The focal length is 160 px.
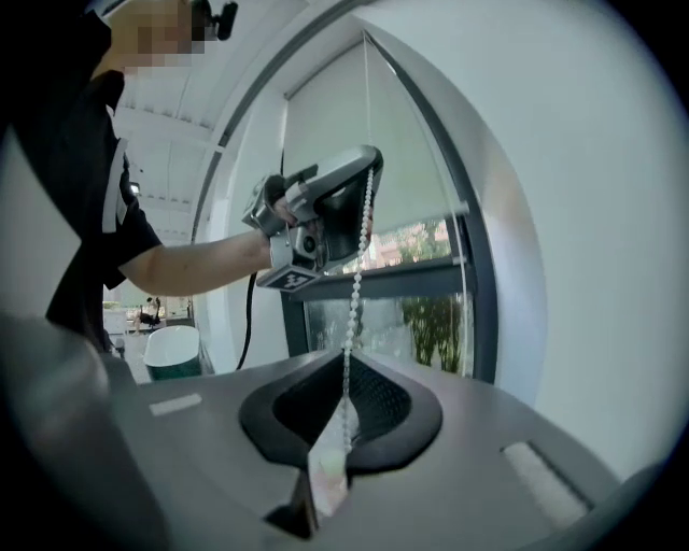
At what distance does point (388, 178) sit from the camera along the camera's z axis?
423mm

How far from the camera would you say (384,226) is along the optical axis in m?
0.432

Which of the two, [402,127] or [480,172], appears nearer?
[480,172]

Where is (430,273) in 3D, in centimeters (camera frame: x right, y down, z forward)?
(20.4, 0.4, 38.5)

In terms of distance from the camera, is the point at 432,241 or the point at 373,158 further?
the point at 432,241

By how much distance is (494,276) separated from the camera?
26.3 cm

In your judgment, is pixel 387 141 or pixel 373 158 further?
pixel 387 141

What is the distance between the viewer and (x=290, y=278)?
18.2 cm

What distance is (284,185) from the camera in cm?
17.2

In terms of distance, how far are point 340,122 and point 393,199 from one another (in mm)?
465

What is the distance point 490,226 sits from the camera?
10.35 inches

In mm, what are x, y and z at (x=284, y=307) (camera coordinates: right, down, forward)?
(-292, 160, 703)

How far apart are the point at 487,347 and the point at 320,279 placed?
0.545 meters

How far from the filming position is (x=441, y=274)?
368 millimetres

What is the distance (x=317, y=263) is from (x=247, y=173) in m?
0.741

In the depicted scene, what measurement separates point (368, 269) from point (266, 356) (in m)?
0.579

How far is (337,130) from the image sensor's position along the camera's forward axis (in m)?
0.541

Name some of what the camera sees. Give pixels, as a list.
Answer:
- chain (355, 292)
